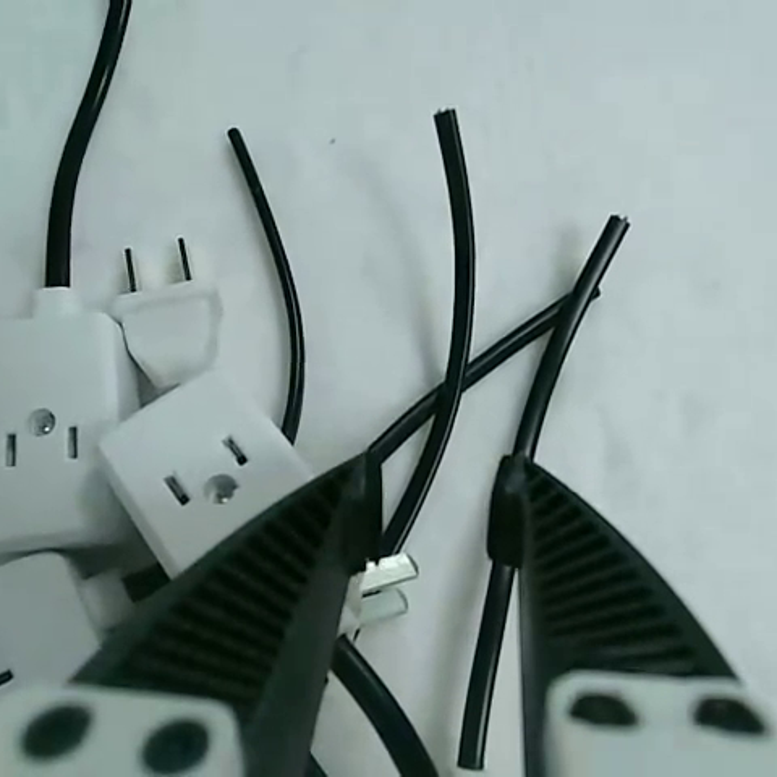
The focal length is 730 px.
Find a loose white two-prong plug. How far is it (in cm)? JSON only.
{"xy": [169, 324], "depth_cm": 16.8}
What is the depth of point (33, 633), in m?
0.142
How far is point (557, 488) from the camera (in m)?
0.126
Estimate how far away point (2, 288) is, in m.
0.180
